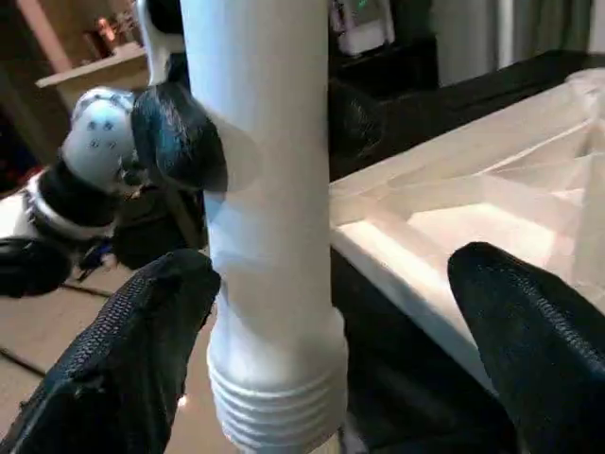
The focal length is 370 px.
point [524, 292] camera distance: 73mm.
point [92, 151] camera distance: 266mm.
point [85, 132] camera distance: 261mm.
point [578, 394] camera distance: 60mm.
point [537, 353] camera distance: 68mm.
